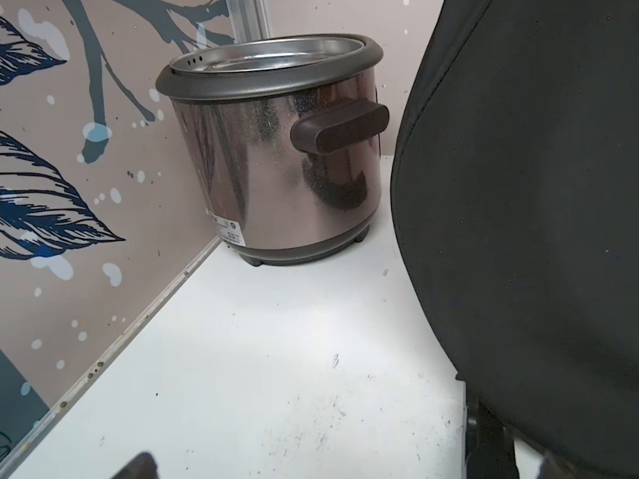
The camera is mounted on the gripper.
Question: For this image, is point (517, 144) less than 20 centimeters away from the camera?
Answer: Yes.

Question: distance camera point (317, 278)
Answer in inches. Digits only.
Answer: 15.0

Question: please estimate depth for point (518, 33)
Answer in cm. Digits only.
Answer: 15.0

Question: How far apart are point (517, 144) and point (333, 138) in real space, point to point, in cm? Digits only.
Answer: 15.8

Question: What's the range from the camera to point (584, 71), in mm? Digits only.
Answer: 147

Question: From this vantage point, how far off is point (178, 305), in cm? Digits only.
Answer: 38.3

